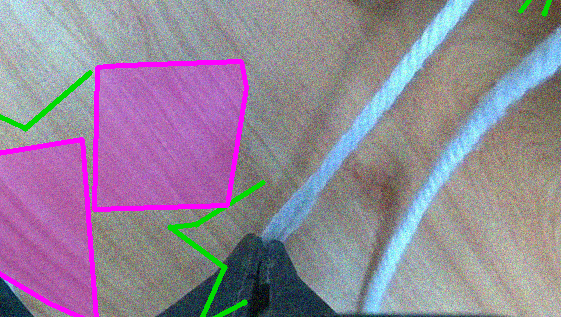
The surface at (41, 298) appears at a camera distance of 5.7 inches.
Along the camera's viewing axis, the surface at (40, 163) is 5.8 inches out.
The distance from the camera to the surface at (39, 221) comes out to 5.8 inches.
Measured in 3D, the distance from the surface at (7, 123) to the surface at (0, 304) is 2.7 inches.
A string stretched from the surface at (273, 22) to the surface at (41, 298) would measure 4.6 inches.
